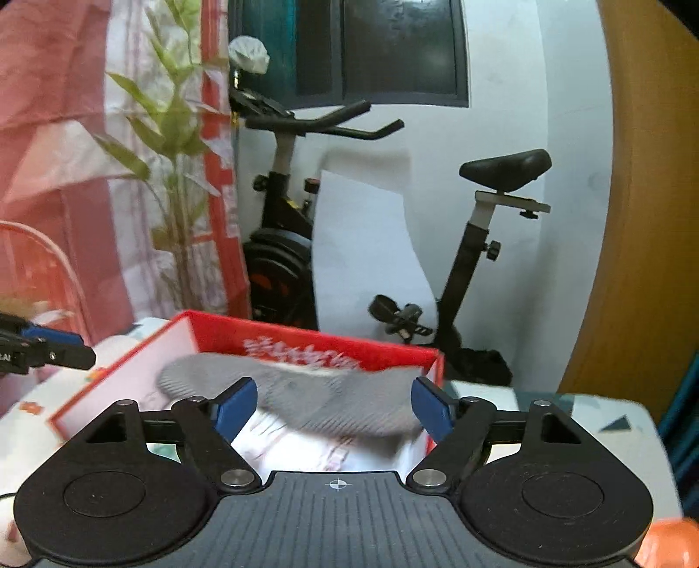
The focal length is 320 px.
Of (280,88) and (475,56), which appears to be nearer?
(475,56)

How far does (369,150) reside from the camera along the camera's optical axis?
1.041m

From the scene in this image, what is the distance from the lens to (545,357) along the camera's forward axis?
755mm

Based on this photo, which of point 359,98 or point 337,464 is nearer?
point 337,464

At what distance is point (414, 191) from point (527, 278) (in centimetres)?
50.5

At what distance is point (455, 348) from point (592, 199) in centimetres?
59.5

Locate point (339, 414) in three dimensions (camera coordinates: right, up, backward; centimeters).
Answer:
(0.5, -8.4, -24.8)

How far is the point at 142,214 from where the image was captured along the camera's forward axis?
0.590 m

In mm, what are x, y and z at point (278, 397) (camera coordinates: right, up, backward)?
(-50, -82, -286)

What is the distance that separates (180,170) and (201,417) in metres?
0.746

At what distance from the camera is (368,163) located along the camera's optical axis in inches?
41.70

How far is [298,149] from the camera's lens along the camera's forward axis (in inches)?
44.63

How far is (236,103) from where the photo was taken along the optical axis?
74.4 cm

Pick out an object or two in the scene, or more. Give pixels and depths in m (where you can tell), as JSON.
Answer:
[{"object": "rounded wooden panel", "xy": [647, 219]}, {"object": "tall plant", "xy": [171, 131], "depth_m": 0.595}, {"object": "dark window", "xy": [393, 48]}, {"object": "black exercise bike", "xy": [280, 275], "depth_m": 1.015}]

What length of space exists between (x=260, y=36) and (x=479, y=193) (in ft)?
4.185

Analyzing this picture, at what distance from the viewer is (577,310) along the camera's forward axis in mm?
570

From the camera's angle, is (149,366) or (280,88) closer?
(149,366)

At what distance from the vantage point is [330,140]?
107.8 cm
